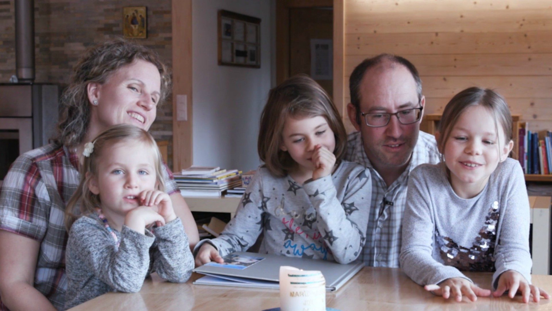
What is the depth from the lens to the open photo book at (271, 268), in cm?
138.1
